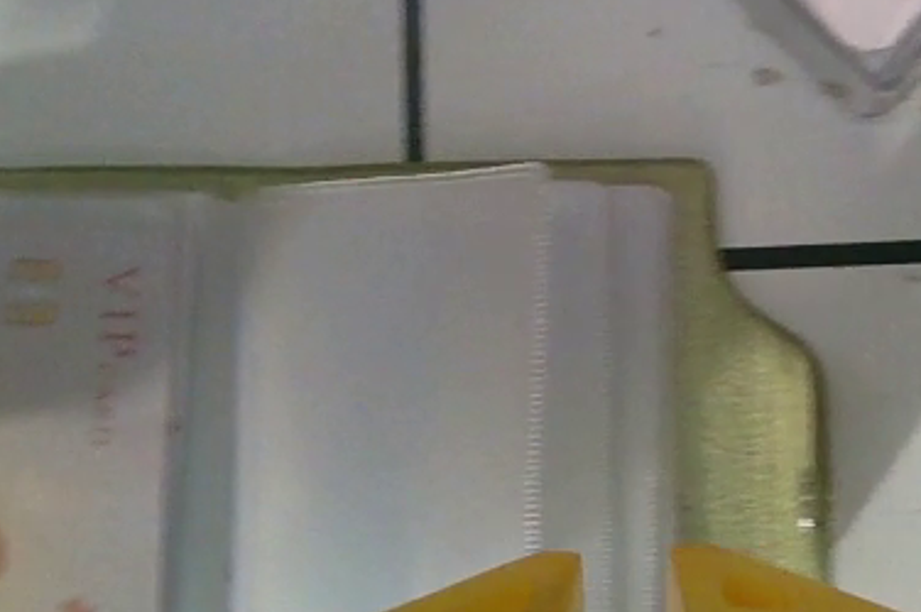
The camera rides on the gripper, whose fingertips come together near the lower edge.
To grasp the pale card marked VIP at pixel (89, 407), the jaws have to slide left.
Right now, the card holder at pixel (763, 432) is 0.075m from the gripper tips.
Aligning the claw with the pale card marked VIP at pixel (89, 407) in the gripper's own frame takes 0.096m left and 0.033m down.
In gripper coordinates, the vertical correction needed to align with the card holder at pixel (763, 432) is 0.029m down.
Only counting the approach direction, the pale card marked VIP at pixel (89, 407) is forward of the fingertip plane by 0.076m.
